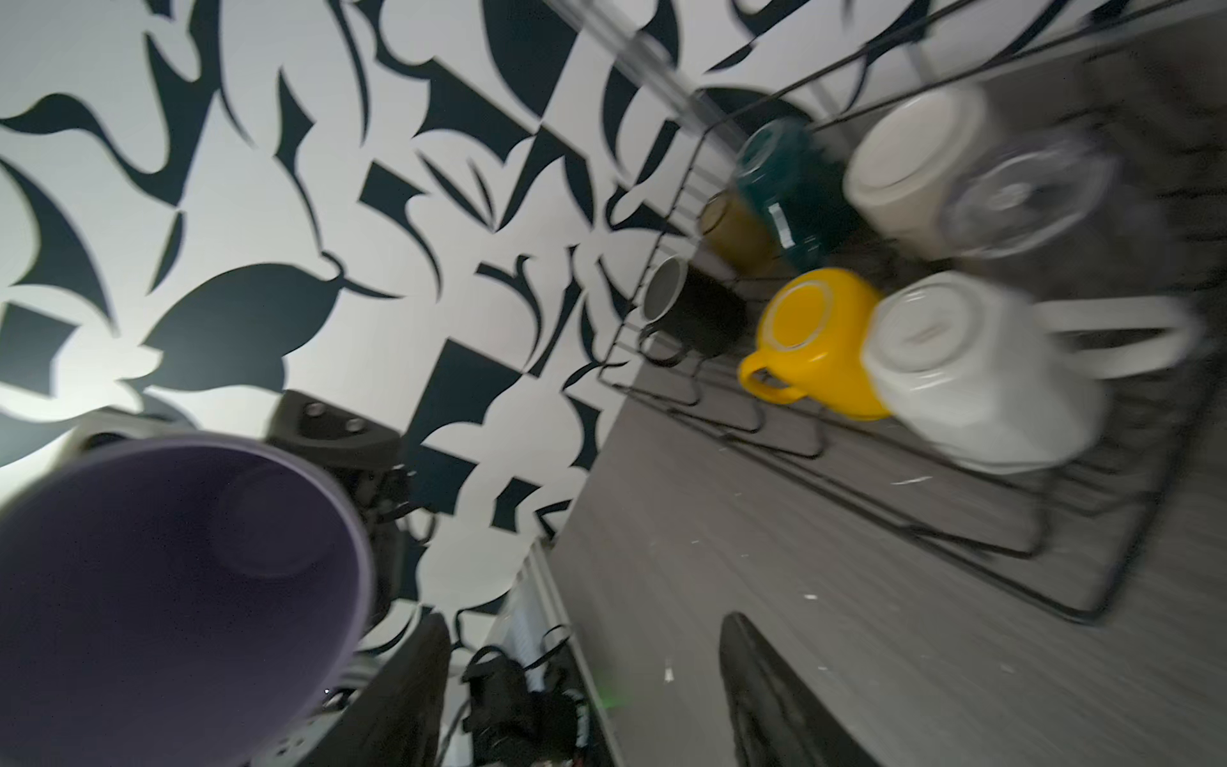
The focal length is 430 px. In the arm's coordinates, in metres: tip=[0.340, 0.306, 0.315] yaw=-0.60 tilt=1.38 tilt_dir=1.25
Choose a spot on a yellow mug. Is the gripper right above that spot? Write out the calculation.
Yellow mug: at (818, 338)
Spot straight below the gripper: (1079, 754)
Error right in the picture ≈ 0.022 m (measured in the arm's xy plane; from this camera angle, the point appears left of the landing spot)
Error up in the picture ≈ 0.184 m
Picture right, in the arm's axes = (cos(yaw), sin(yaw)) = (cos(-0.60), sin(-0.60)) = (0.825, -0.565)
Picture up, in the arm's axes = (-sin(yaw), cos(yaw)) = (0.565, 0.825)
Move = error right * picture right + error up * picture up = 0.022 * (0.825, -0.565) + 0.184 * (0.565, 0.825) = (0.122, 0.139) m
Target = tip + move = (0.340, 0.306) + (0.122, 0.139) = (0.462, 0.445) m
Distance to move = sqrt(0.122^2 + 0.139^2) = 0.185 m
Lined up (within 0.02 m)? 0.185 >= 0.02, so no
